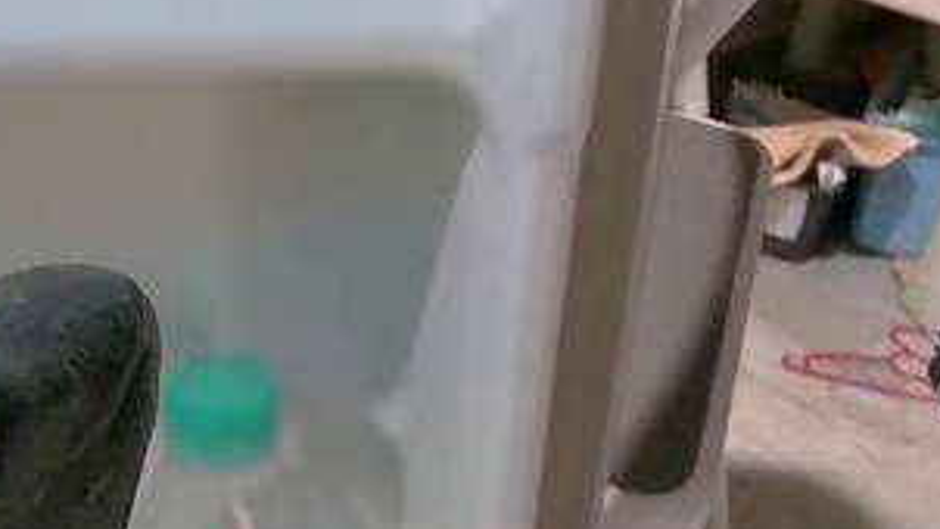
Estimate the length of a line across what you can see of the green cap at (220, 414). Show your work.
Real size ≈ 2.9 cm
Endpoints: (220, 359), (220, 468)
Apparent size = 468 - 359 = 109 px
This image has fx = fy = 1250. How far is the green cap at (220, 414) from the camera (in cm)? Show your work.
Distance from the camera = focal length × real size / apparent size = 1250 × 2.9 / 109 = 33.3 cm
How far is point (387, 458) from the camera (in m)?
0.332
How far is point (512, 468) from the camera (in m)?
0.276
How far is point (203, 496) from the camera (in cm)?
33.8
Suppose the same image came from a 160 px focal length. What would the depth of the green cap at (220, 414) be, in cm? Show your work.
Distance from the camera = focal length × real size / apparent size = 160 × 2.9 / 109 = 4.3 cm
